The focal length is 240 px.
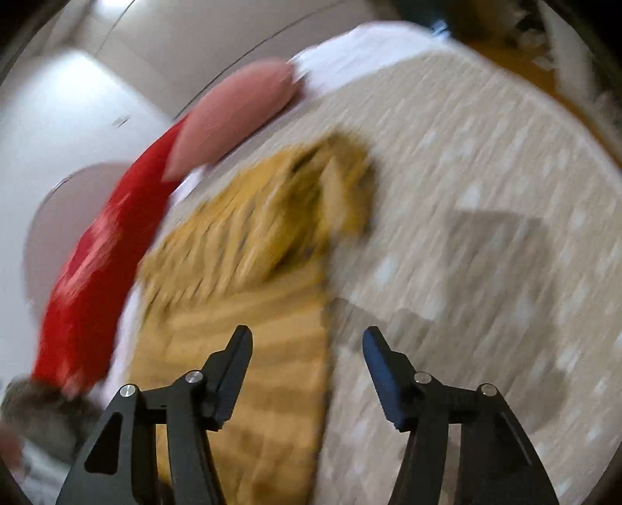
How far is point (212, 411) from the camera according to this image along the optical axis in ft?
0.198

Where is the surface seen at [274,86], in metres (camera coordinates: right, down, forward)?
(-0.062, -0.347, 0.360)

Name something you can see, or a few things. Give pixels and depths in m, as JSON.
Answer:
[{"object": "shirt", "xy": [249, 303], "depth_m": 0.209}, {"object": "quilt", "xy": [486, 233], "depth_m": 0.116}]

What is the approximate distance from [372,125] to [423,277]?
0.664ft

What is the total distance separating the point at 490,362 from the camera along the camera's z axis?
0.087 metres

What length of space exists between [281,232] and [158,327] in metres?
0.267

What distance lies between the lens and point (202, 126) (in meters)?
0.436

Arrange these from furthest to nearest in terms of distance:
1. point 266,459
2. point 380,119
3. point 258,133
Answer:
1. point 258,133
2. point 380,119
3. point 266,459

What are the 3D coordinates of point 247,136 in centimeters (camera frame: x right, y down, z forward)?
(-14.3, -31.2, 49.9)

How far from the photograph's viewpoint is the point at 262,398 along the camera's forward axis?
15.7 cm

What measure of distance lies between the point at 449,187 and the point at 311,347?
0.152 m

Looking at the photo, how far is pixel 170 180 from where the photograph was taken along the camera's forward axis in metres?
0.681

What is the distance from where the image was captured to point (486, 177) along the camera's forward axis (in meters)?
0.129

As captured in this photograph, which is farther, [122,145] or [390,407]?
[122,145]

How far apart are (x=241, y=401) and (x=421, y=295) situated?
15.4 cm

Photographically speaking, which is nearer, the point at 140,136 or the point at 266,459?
the point at 266,459

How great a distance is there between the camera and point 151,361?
0.286 m

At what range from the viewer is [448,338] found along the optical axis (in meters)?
0.107
